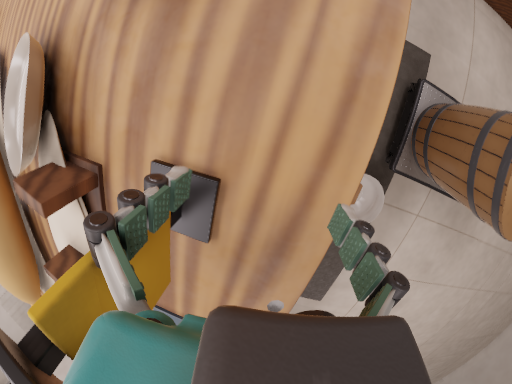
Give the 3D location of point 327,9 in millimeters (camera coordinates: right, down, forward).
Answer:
(61, -156, 131)

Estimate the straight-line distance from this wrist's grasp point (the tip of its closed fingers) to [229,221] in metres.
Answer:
0.091

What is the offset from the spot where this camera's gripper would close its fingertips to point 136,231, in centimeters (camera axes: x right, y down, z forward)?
(-5.7, 1.3, -6.3)

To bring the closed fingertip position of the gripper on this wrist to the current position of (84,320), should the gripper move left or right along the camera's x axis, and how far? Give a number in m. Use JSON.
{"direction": "left", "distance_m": 0.086}

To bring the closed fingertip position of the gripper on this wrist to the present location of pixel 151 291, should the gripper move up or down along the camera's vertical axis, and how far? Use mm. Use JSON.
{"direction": "down", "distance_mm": 73}

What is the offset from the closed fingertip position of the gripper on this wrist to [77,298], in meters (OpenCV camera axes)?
(-0.081, 0.041, -0.086)

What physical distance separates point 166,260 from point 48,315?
0.393 feet

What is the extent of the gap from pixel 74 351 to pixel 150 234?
0.289 feet

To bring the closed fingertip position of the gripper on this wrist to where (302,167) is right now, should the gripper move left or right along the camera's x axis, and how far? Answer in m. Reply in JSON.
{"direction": "right", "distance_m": 0.039}

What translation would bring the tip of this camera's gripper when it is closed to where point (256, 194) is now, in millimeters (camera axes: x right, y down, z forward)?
(-2, -3, 63)

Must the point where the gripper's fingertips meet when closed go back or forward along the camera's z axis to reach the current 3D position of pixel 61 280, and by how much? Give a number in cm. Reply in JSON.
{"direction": "back", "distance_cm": 9.1}

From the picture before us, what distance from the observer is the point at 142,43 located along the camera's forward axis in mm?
167

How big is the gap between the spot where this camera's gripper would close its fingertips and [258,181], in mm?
59

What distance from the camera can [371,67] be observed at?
145 millimetres

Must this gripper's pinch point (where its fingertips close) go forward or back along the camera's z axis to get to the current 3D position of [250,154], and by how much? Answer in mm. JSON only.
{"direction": "forward", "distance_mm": 48}

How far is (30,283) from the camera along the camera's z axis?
34.3 cm

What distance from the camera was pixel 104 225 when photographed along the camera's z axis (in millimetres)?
71

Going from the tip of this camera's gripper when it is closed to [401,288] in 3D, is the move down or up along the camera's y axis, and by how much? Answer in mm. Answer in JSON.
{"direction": "down", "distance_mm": 40}

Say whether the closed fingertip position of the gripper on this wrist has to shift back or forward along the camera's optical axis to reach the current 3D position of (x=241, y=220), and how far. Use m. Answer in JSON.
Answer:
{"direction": "forward", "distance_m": 0.078}
